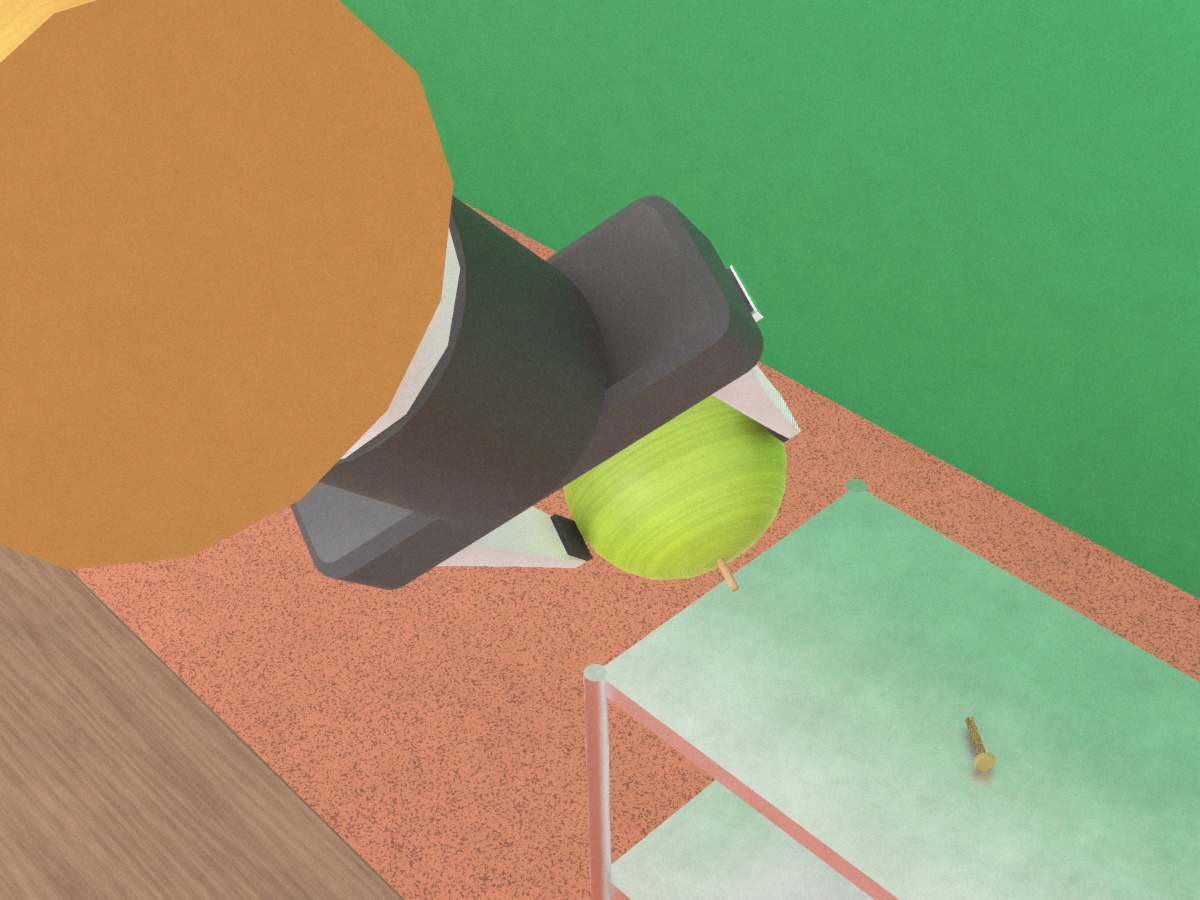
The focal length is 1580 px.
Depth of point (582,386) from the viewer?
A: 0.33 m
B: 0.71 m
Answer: A: 0.33 m
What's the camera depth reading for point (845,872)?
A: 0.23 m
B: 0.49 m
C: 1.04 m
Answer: C: 1.04 m
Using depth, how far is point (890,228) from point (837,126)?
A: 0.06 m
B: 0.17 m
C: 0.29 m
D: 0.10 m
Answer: B: 0.17 m
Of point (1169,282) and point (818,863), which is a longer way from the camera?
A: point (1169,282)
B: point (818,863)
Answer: A: point (1169,282)
